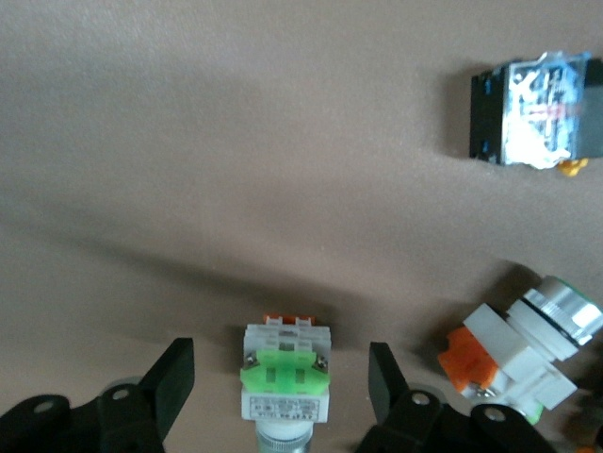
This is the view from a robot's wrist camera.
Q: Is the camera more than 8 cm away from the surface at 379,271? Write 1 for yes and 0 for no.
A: 1
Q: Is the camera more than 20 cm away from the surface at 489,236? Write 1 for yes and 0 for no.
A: 0
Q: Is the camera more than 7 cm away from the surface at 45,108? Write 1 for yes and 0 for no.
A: 1
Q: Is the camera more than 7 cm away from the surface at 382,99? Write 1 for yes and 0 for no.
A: 1
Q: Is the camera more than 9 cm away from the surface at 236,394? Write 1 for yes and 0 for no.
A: 1
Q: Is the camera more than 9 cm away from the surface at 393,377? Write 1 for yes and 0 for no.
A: 1
